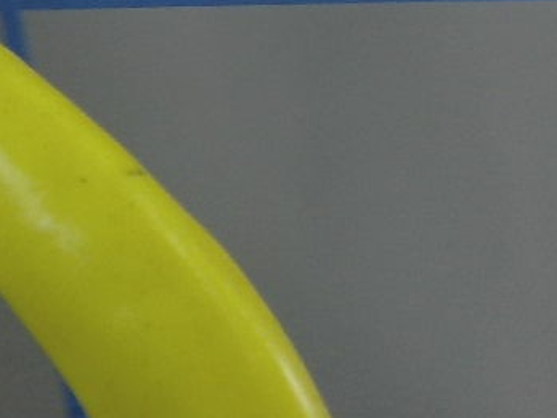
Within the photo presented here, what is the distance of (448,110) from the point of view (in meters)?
0.48

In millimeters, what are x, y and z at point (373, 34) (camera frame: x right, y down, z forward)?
(56, -104, 448)

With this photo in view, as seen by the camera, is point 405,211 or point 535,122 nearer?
point 405,211

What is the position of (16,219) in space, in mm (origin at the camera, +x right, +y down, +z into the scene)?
(-47, 2, 129)

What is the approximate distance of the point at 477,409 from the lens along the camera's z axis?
0.48m

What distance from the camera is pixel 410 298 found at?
45.9cm

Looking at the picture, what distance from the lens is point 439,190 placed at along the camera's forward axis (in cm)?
47.2

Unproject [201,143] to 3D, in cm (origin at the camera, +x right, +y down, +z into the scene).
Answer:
(-4.0, -3.4, 38.6)

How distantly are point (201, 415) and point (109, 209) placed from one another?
0.130 ft

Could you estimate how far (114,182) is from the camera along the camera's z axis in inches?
5.30

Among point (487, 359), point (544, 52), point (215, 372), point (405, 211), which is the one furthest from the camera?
point (544, 52)

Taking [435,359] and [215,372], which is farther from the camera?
[435,359]

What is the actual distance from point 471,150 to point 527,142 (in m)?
0.05

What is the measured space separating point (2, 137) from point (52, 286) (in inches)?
1.13

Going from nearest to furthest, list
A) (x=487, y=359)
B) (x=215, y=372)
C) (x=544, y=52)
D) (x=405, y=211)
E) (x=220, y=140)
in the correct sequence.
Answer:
(x=215, y=372) < (x=220, y=140) < (x=405, y=211) < (x=487, y=359) < (x=544, y=52)

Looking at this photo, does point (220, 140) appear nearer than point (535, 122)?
Yes

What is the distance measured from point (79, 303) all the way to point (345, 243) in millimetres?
313

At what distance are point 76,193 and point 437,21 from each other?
1.269ft

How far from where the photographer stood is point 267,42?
0.41 meters

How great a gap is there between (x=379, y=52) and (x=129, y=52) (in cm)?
16.0

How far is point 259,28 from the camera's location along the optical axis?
406mm

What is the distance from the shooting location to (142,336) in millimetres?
130

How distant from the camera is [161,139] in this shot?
14.72 inches
